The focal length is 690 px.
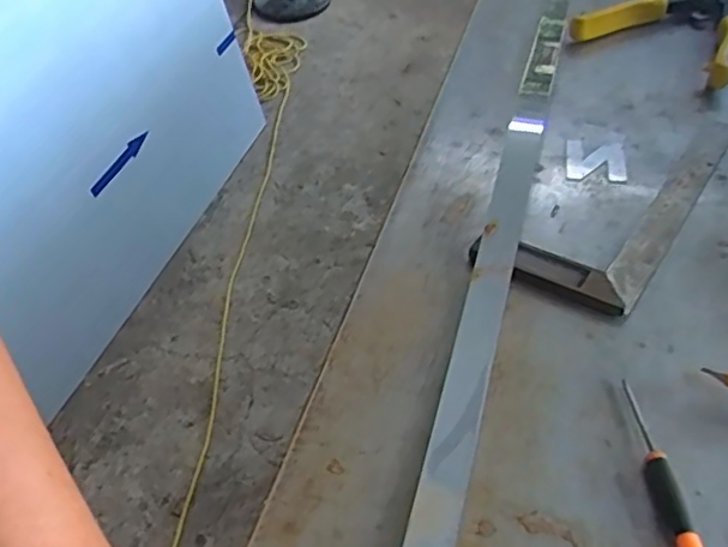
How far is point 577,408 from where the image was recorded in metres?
0.40

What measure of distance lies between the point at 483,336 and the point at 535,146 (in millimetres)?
221

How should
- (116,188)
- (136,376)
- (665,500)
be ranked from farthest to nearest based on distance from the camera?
1. (116,188)
2. (136,376)
3. (665,500)

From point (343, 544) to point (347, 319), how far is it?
0.522 feet

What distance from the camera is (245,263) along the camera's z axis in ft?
5.26

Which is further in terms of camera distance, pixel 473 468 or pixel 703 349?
pixel 703 349

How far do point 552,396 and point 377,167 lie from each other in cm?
149.4

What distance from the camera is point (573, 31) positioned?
739 mm

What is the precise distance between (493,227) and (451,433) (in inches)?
6.62

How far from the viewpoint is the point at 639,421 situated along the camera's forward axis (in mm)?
397

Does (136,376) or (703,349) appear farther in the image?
(136,376)

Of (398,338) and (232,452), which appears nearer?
(398,338)

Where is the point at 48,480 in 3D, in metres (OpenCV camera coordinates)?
(-0.134, 0.088, 0.282)

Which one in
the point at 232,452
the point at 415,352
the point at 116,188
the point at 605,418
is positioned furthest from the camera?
the point at 116,188

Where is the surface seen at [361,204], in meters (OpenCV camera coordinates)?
(-0.007, -0.170, 1.728)

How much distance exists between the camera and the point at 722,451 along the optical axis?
388 millimetres

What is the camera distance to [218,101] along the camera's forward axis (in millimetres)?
1951

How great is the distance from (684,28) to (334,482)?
591mm

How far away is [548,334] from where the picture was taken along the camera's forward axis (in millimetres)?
449

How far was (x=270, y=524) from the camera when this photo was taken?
1.201 ft

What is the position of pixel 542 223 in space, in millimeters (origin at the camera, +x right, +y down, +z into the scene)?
(132, -36, 521)

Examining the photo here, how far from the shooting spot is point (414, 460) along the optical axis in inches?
15.38

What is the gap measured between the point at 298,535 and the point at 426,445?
0.293 feet
